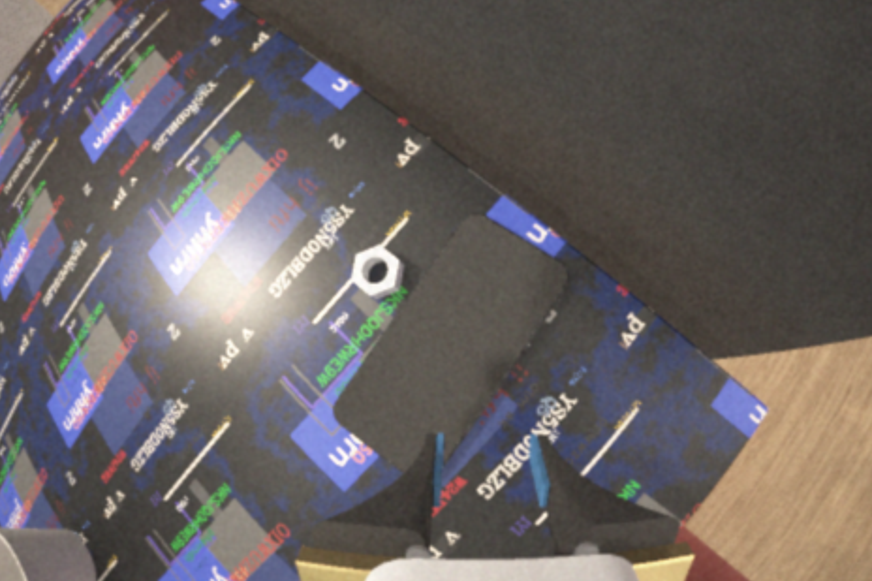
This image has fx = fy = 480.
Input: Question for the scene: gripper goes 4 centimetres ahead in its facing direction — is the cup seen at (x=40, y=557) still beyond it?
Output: no
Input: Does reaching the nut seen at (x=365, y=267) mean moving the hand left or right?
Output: left
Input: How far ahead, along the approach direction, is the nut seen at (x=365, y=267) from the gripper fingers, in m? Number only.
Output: 0.135
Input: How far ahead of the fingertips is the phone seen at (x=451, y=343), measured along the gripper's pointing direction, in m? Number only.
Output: 0.111
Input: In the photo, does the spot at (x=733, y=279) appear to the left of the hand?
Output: no
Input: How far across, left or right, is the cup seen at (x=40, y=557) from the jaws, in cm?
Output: left: 30.8
